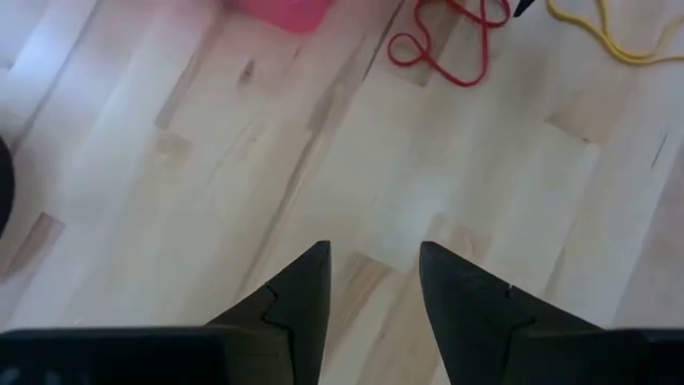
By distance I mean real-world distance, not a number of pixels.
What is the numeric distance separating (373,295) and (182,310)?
5.44 inches

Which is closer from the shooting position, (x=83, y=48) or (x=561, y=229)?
(x=561, y=229)

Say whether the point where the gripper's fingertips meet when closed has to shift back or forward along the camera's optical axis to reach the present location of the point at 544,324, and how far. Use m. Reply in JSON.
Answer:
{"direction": "back", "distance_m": 0.051}

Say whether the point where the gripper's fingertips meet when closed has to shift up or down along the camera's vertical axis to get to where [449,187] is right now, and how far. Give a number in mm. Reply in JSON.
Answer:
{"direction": "up", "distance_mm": 26}

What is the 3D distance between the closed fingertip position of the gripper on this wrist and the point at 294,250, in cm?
14.8

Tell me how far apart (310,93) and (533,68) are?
0.169m

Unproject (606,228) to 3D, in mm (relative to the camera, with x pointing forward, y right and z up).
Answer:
(239, 183, -22)

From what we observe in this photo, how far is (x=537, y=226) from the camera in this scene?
0.242 m

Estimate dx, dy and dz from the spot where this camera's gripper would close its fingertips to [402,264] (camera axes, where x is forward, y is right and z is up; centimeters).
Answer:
(13.4, 3.0, -2.9)

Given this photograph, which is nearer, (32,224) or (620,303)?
(620,303)

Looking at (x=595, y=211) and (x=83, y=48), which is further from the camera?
(x=83, y=48)

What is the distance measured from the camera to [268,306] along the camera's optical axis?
6.5cm

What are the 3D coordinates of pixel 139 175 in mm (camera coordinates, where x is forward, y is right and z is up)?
(263, -157, 16)

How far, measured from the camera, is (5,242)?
0.861 feet

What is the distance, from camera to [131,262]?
0.836 feet

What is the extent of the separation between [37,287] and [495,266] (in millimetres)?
336

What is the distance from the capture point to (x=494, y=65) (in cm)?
25.9

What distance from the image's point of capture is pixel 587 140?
0.814 ft

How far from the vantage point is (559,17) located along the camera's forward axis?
262mm

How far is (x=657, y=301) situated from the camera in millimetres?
231

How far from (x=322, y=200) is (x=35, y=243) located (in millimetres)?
222

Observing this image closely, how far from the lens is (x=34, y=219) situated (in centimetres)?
26.4

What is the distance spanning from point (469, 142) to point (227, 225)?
188 mm

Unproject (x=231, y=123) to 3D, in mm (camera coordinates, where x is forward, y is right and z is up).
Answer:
(264, -87, 56)

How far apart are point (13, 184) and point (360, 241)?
27.3 cm
